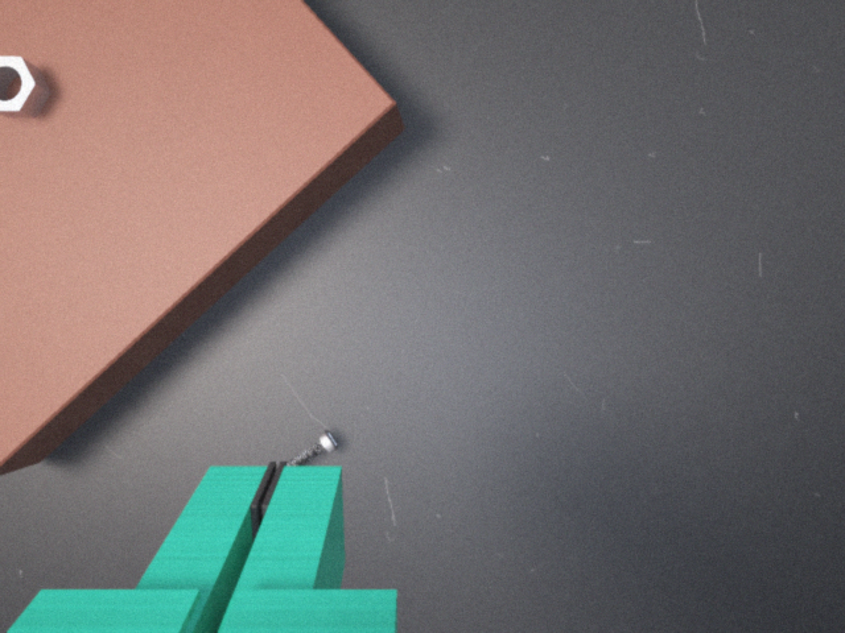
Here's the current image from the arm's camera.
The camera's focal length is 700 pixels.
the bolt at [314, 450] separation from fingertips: 0.109 meters
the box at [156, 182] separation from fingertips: 0.129 meters
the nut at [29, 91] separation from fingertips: 0.160 meters
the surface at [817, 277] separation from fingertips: 0.192 meters
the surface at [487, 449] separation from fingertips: 0.120 meters
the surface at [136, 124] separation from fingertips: 0.144 meters
